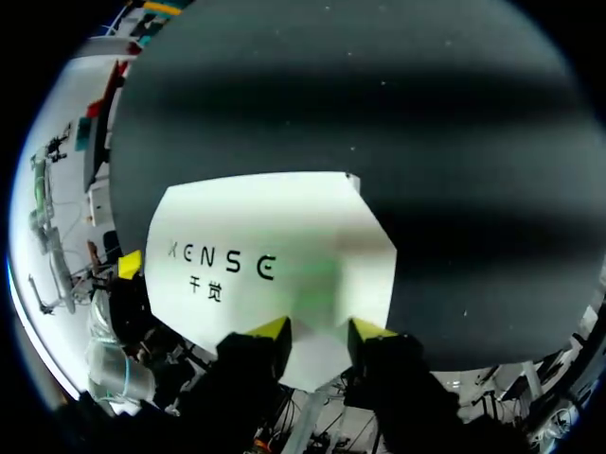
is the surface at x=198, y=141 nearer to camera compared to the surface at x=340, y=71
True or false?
false
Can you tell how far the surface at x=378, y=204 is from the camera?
14.6 cm
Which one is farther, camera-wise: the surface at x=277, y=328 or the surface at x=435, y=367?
the surface at x=435, y=367
